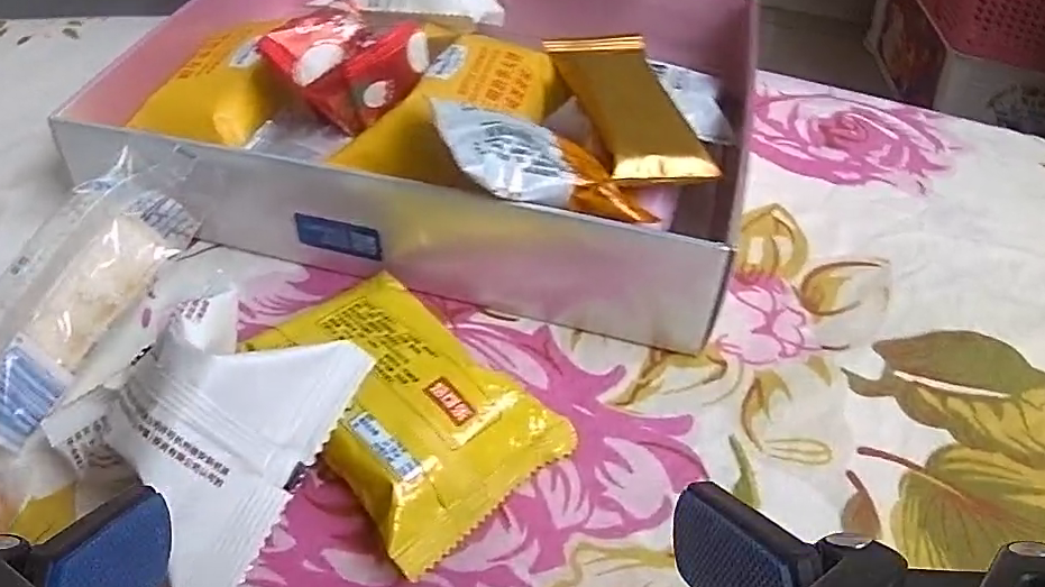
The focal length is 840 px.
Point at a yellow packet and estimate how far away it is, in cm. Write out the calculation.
Position in the image: (438, 436)
Opposite edges: (327, 464), (475, 362)
Apparent size = √((475 - 327)² + (464 - 362)²) = 180 px
Real size ≈ 4.9 cm
Distance from the camera = focal length · real size / apparent size = 840 · 4.9 / 180 = 22.9 cm
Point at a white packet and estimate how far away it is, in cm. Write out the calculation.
Position in the image: (213, 430)
Opposite edges: (121, 388), (286, 488)
Apparent size = √((286 - 121)² + (488 - 388)²) = 193 px
Real size ≈ 4.8 cm
Distance from the camera = focal length · real size / apparent size = 840 · 4.8 / 193 = 20.9 cm
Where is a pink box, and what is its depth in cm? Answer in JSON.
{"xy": [588, 273], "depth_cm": 25.3}
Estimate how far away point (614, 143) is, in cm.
27.6
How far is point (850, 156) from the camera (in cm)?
34.1
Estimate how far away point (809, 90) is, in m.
0.383
